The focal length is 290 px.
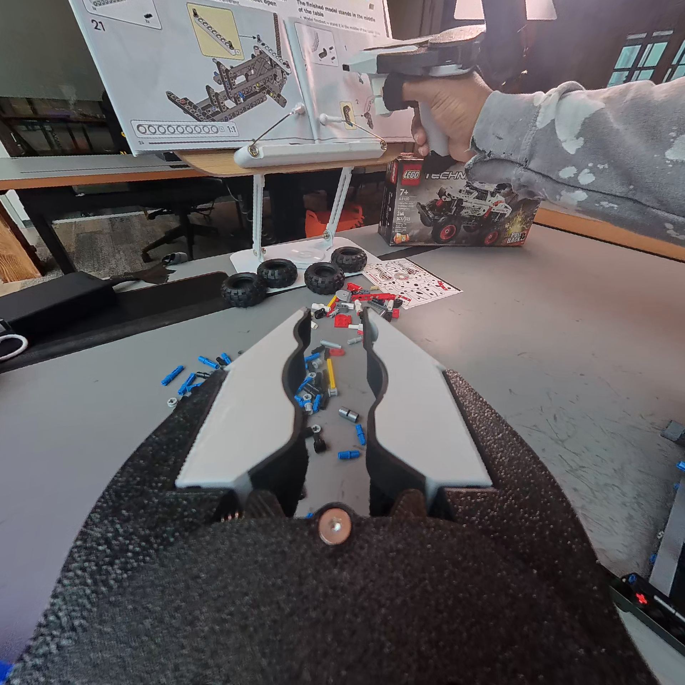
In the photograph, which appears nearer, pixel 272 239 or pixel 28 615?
pixel 28 615

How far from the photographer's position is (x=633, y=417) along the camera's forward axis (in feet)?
0.807

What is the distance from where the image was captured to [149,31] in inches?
9.97

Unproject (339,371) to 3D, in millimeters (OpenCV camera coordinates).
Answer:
(-3, 28, 283)

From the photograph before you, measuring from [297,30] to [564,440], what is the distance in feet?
1.625

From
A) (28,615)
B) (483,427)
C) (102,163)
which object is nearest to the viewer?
(483,427)

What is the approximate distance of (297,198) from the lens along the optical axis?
6.602 feet

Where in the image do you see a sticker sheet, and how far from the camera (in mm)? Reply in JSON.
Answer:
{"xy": [411, 282], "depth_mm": 435}

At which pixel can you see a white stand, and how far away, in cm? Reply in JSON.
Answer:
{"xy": [307, 155], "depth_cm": 34.0}

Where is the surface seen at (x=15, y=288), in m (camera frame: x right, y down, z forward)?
(-1.965, -0.327, 1.727)

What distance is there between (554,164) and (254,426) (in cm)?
35.1

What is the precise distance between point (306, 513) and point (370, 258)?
406 millimetres

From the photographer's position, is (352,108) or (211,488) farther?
(352,108)

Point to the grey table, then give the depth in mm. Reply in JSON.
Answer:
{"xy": [556, 352], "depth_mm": 312}

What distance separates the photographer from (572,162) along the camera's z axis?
26.0cm

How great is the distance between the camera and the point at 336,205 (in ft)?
1.567

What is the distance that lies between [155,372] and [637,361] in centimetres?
49.1

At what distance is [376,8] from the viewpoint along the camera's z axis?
0.381 metres

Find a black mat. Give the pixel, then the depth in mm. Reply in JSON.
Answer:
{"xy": [113, 312], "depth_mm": 353}

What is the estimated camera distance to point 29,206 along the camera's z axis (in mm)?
1175

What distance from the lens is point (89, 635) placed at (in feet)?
0.133
